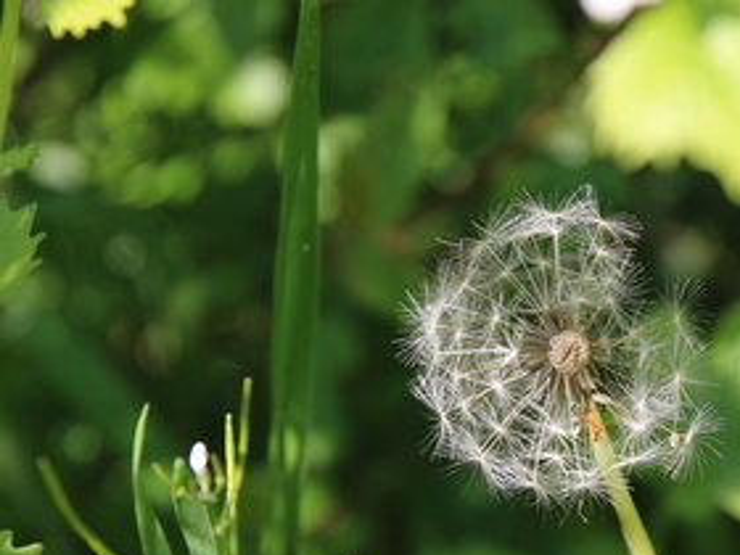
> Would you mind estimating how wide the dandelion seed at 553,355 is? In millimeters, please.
45 millimeters.
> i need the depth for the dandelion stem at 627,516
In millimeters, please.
350 millimeters.
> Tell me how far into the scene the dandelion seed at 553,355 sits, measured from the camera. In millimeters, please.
358 millimeters.
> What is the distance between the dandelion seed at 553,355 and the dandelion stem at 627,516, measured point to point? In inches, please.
1.1 inches.
